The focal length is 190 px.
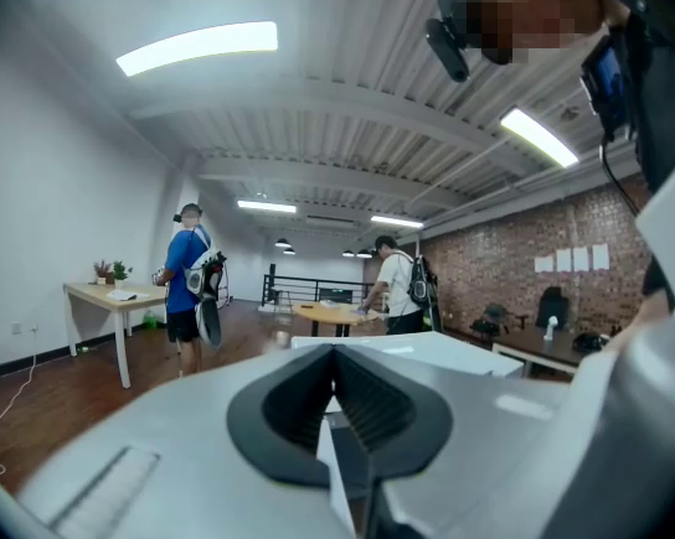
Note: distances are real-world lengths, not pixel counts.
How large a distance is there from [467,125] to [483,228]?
208.2 cm

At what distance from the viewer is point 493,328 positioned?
7.636ft

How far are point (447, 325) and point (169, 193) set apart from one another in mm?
5309

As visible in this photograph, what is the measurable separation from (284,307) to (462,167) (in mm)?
3985

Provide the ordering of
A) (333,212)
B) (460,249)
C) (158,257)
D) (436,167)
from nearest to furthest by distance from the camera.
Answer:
(158,257) < (436,167) < (460,249) < (333,212)

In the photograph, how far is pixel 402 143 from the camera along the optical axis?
76.58 inches

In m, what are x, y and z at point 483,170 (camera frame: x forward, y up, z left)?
(2.163, 1.419, -2.164)

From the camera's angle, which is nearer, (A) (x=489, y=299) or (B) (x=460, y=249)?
(A) (x=489, y=299)

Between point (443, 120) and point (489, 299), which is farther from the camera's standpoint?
point (489, 299)

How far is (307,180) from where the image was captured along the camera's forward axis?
2.494 m

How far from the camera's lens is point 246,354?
1984 mm

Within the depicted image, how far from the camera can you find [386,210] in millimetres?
4159

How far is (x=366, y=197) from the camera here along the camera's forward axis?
3617 mm

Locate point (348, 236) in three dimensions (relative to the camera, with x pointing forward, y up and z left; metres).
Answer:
(4.489, 0.814, -0.260)

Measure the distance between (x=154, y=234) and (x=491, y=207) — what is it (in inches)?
206.31

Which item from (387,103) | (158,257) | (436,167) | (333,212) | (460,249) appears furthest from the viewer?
(333,212)

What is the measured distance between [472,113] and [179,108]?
110.26 inches

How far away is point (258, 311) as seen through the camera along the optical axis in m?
3.777

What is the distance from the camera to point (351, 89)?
1.186 m

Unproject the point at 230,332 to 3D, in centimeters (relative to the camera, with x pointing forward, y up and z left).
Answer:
(254.2, -98.7, 162.1)

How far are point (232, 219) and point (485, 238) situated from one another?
5.299 m

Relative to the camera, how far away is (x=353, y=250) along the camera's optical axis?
177.14 inches

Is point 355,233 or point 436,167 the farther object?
point 355,233
